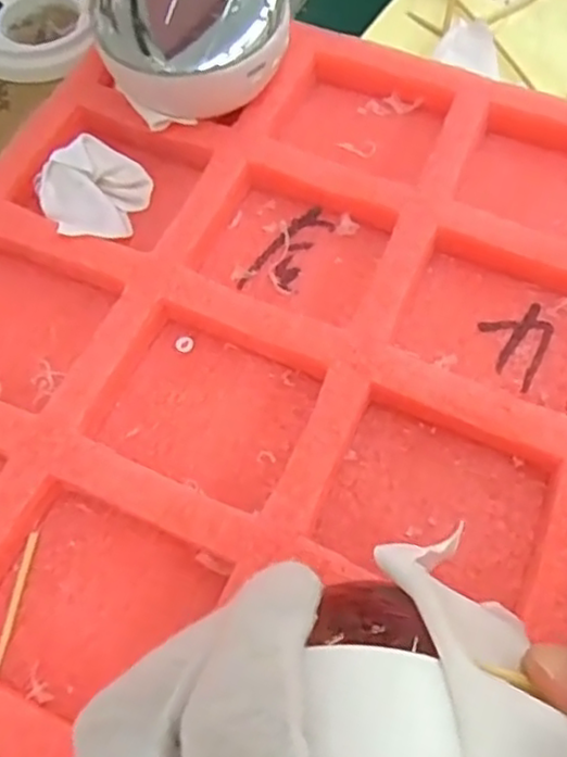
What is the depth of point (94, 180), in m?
0.270
